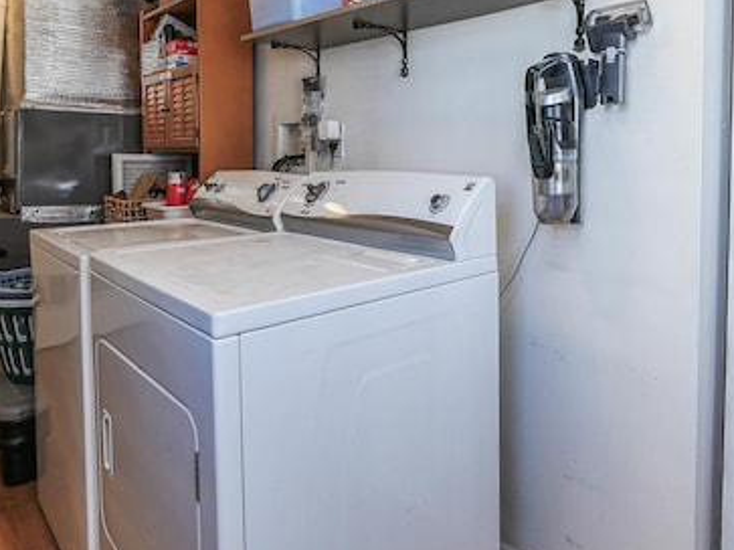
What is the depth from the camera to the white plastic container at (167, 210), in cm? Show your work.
Opposite edges: (144, 210), (190, 209)
Real size parallel to the image plane ~ 19.5 cm
Apparent size = sqrt((190 - 144)**2 + (210 - 209)**2) = 46 px
Focal length ~ 600 px
Depth = focal length * real size / apparent size = 600 * 19.5 / 46 = 254.3 cm
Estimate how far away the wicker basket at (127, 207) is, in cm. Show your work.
Opposite edges: (103, 209), (145, 209)
Real size parallel to the image plane ~ 19.9 cm
Apparent size = 145 - 103 = 42 px
Depth = focal length * real size / apparent size = 600 * 19.9 / 42 = 284.3 cm
